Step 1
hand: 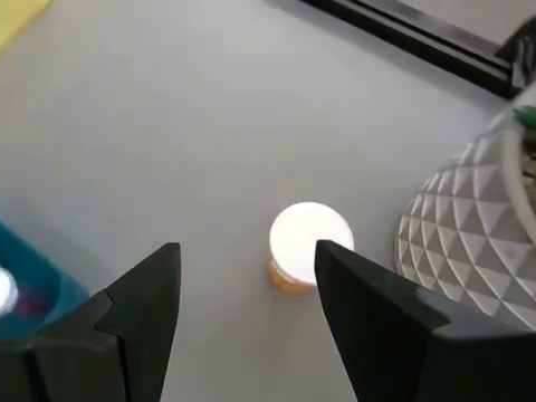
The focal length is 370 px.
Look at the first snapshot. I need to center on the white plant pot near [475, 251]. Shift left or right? right
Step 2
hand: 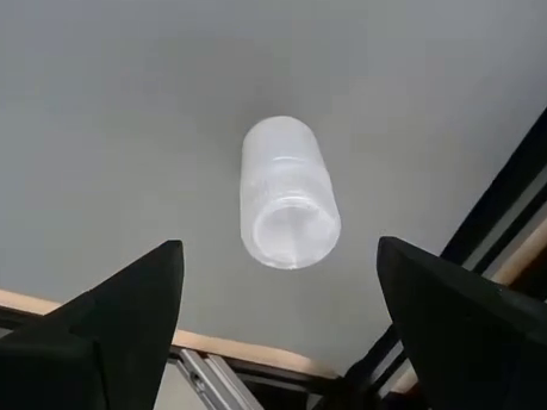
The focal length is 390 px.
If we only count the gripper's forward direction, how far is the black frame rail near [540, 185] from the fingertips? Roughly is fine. around 6 centimeters
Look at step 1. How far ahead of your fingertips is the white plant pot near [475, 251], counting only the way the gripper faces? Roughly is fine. around 4 centimeters
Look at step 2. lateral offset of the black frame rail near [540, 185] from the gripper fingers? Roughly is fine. right 12 centimeters
